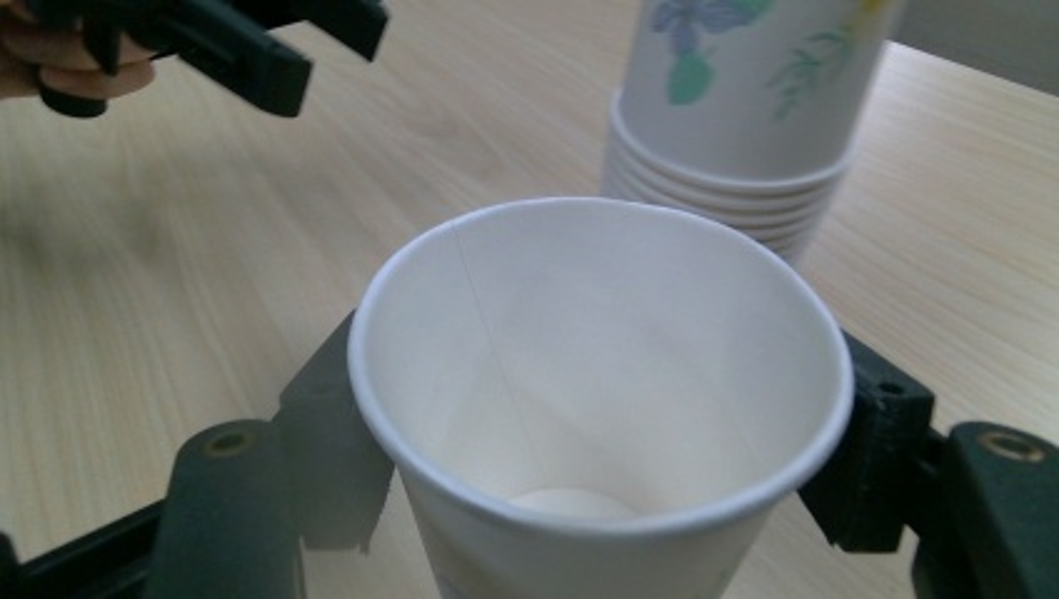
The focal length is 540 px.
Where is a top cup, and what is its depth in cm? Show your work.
Pixel: (753, 68)
Edge pixels: (623, 93), (865, 93)
Size in the image = 865 - 623 = 242 px
Actual size: about 6.1 cm
Distance from the camera = focal length * actual size / size in the image = 540 * 6.1 / 242 = 13.6 cm
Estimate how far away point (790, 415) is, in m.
0.08
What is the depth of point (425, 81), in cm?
39.1
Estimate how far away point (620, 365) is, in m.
0.10
